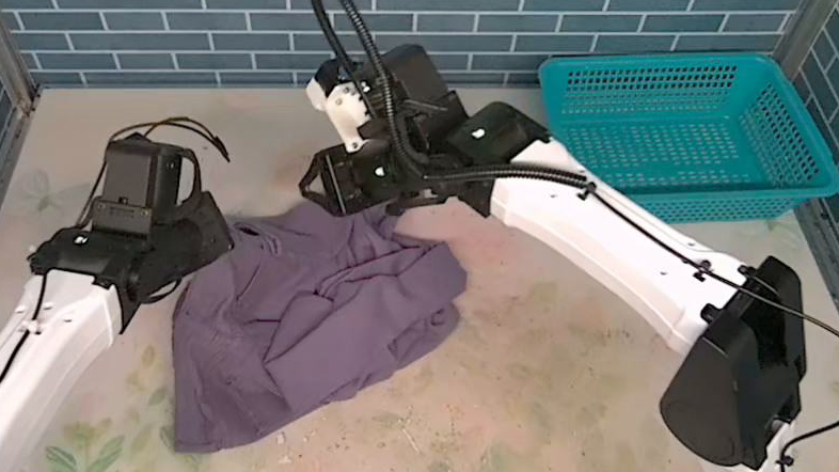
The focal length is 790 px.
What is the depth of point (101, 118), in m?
1.211
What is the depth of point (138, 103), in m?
1.224
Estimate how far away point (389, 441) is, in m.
0.889
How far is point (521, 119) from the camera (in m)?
0.629
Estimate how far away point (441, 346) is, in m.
0.951
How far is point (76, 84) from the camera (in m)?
1.275
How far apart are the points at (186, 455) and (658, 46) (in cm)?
89.1
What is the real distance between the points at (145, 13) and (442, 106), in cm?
66.9
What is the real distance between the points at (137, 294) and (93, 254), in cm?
4.5
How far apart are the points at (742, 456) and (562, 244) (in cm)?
18.2
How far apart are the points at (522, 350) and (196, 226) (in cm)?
43.3
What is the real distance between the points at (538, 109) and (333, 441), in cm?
56.2
